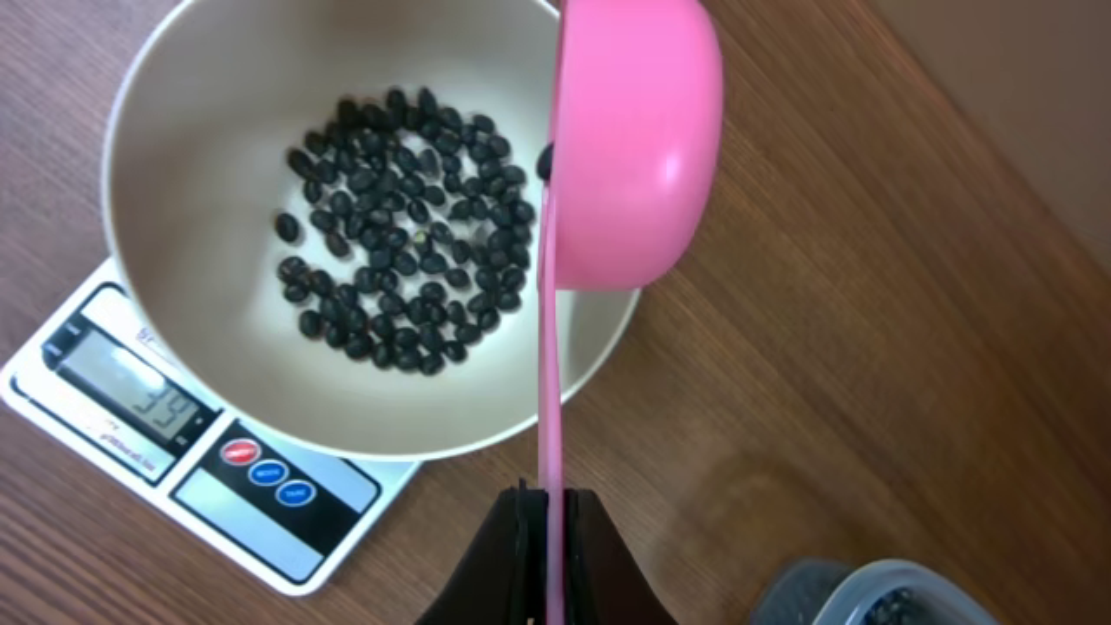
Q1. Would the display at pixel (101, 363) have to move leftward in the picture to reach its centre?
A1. No

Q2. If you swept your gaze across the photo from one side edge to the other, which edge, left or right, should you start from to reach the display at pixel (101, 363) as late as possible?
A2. Right

